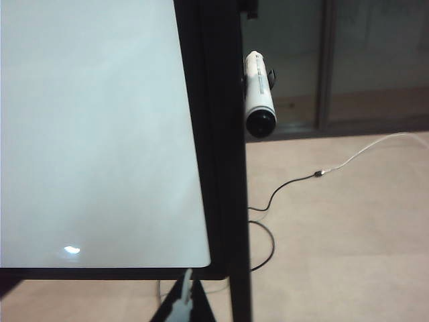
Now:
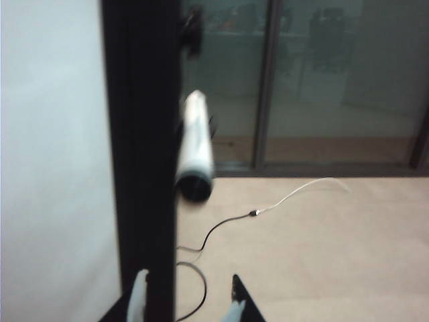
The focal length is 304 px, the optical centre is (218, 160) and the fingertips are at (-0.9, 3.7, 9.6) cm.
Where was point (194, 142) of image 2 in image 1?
[257, 89]
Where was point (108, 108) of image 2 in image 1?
[185, 70]
